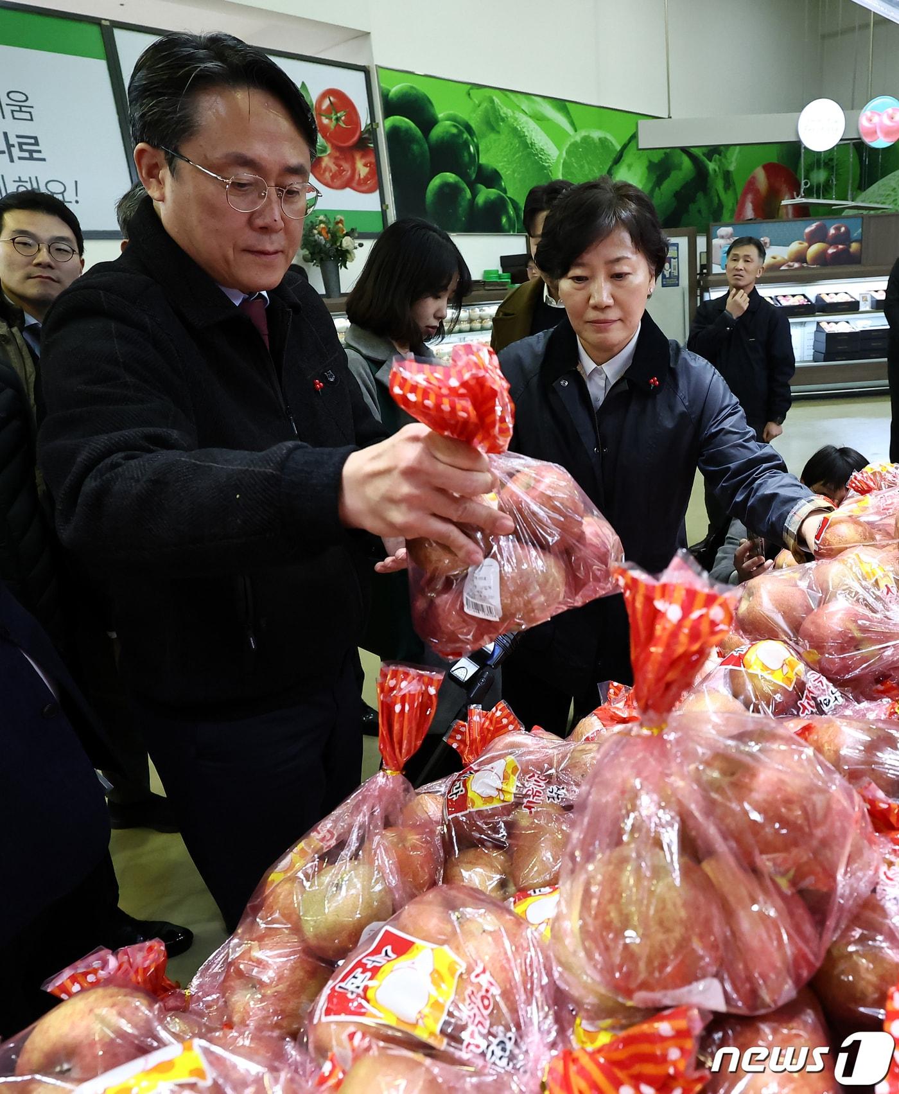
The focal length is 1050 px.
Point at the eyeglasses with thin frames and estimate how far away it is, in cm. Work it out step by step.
Location: (258, 191)
Opposite edges: (160, 147), (314, 207)
Size in pixels = √((314 - 160)² + (207 - 147)²) = 165 px
Actual size ≈ 15.6 cm
Depth = focal length × actual size / size in pixels = 1050 × 15.6 / 165 = 99.3 cm
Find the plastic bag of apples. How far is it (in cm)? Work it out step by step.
Location: (702, 838)
Opposite edges: (686, 563), (712, 1009)
Size in pixels = √((712 - 686)² + (1009 - 563)²) = 447 px
Actual size ≈ 28.7 cm
Depth = focal length × actual size / size in pixels = 1050 × 28.7 / 447 = 67.4 cm
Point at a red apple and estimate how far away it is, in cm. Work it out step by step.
Location: (645, 921)
Opposite edges: (573, 880), (715, 969)
Size in pixels = √((715 - 573)² + (969 - 880)²) = 168 px
Actual size ≈ 10.4 cm
Depth = focal length × actual size / size in pixels = 1050 × 10.4 / 168 = 65.0 cm
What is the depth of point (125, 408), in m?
0.891
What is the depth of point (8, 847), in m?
1.087
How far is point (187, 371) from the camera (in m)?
1.014
